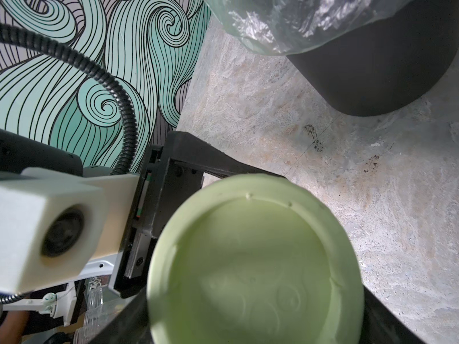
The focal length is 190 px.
### right of the claw: the black bin near <388, 74>?
[A] No [B] Yes
[B]

### How far off is the black bin near <388, 74> from whoever took this picture?
[A] 20 cm [B] 72 cm [C] 11 cm [D] 38 cm
[A]

